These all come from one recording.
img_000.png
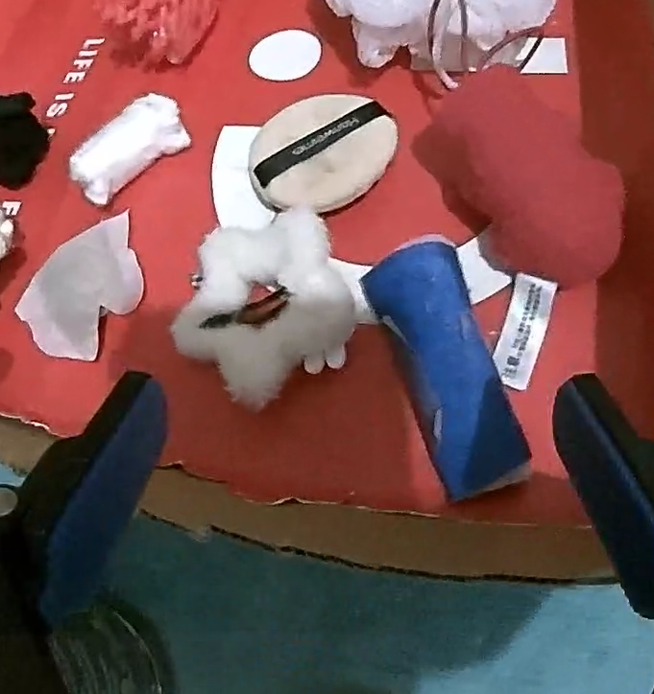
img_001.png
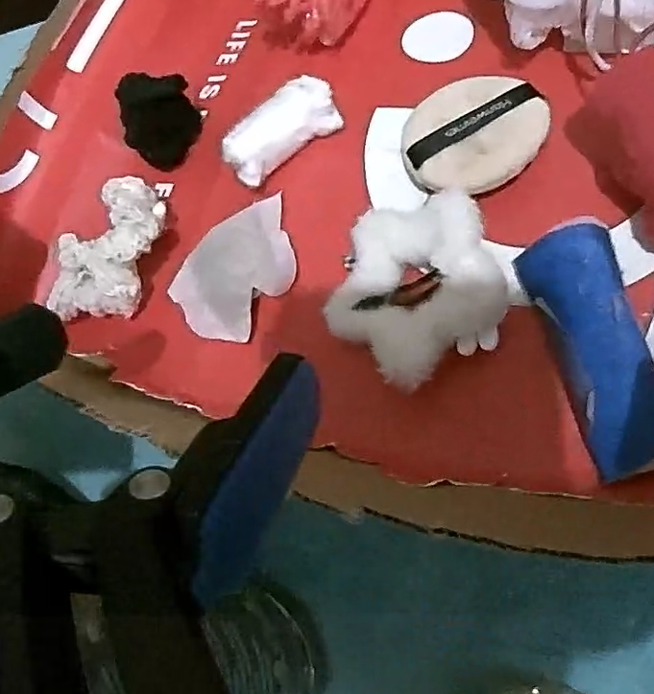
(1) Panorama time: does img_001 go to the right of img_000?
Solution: no
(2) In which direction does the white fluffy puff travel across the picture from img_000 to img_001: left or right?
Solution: right
